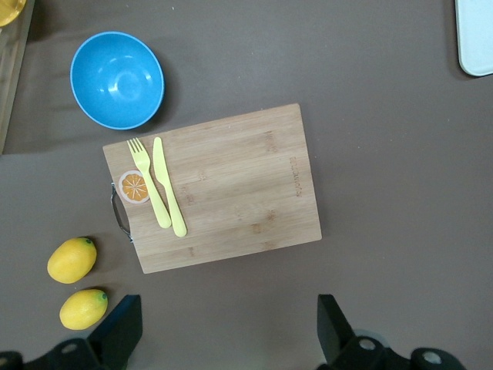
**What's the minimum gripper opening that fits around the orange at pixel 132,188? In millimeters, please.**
roughly 48 millimeters

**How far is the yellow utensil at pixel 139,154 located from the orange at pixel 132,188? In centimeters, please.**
Roughly 5.9 centimeters in a straight line.

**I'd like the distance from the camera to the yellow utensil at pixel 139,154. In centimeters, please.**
The camera is 48.8 centimeters from the yellow utensil at pixel 139,154.

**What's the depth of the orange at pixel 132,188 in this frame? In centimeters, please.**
Its depth is about 50.1 centimeters.

